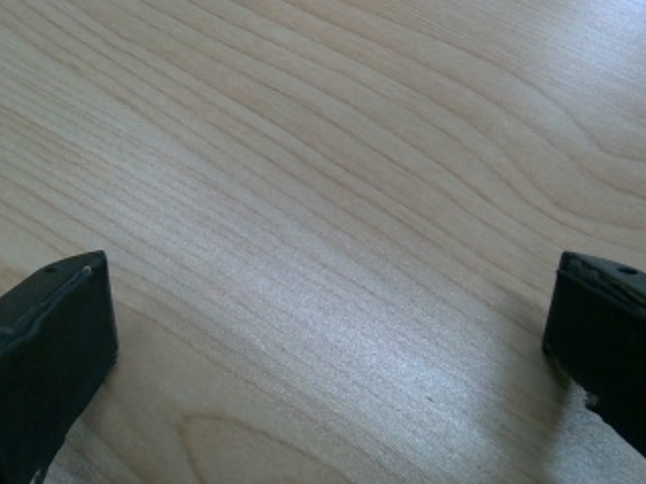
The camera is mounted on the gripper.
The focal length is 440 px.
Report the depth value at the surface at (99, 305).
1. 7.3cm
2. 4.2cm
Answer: 1.
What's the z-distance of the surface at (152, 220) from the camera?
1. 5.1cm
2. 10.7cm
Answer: 2.
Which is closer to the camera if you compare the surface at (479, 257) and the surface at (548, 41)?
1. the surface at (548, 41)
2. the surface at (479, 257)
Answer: 2.
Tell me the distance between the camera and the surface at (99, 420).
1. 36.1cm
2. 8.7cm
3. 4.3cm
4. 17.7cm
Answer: 2.
